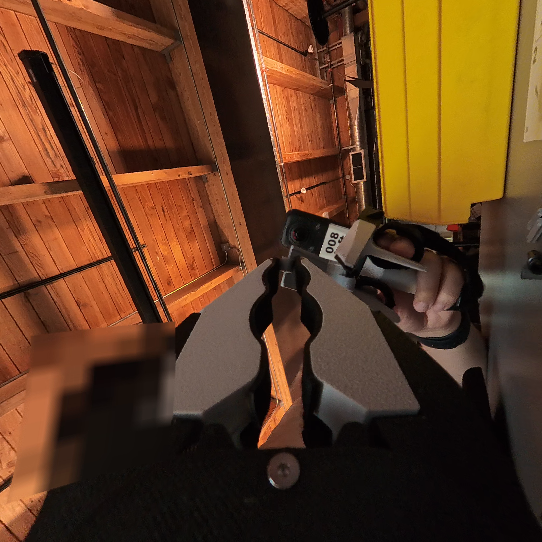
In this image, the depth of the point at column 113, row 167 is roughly 2.676 metres.
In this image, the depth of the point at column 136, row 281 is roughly 2.397 metres.
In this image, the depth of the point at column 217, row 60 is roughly 2.838 metres.
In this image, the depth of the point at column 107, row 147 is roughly 2.640 metres.
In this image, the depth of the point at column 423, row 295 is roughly 0.217 metres.
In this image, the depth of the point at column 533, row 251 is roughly 0.128 metres.
